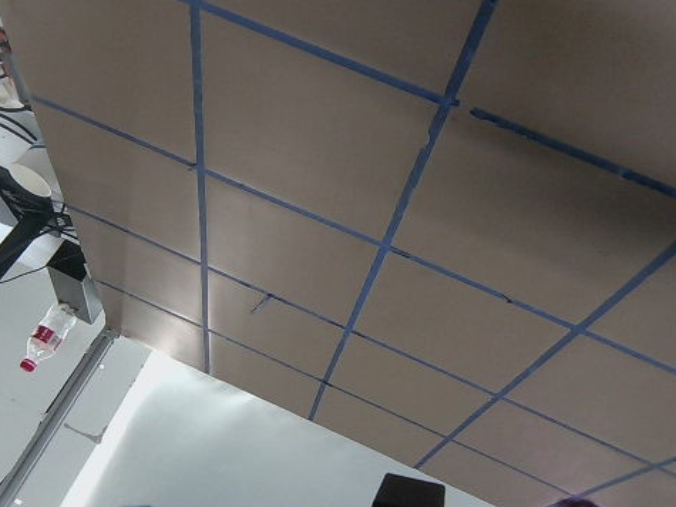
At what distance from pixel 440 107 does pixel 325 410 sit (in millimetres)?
836

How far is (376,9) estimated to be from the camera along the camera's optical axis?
0.525 meters

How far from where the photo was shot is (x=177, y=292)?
1090mm

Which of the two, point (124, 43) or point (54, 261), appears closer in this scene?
point (124, 43)

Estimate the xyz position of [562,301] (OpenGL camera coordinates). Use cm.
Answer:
(24.6, -5.3, -73.8)

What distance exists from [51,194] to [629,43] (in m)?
0.822

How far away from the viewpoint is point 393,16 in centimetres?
52.6

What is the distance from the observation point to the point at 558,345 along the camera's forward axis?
2.655ft

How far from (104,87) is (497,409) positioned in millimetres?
710

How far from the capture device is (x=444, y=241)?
73.0 centimetres

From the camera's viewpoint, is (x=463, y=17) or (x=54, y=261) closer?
(x=463, y=17)

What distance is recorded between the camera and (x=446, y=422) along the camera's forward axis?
1121mm

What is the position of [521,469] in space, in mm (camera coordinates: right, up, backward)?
(321, -378, -1161)

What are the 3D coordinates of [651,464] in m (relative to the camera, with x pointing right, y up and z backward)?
(0.455, -0.308, -0.974)

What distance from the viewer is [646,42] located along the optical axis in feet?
1.546

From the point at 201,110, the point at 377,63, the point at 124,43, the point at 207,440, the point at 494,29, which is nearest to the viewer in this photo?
the point at 494,29

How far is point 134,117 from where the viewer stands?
74.2 cm

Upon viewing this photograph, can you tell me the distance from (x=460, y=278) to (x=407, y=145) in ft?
0.681

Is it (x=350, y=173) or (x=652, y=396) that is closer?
(x=350, y=173)

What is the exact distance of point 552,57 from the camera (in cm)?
50.7

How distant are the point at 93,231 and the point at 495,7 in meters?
0.735

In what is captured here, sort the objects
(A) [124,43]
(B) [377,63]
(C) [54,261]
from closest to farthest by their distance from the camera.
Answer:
(B) [377,63] → (A) [124,43] → (C) [54,261]

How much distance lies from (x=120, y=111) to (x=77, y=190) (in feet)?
0.758
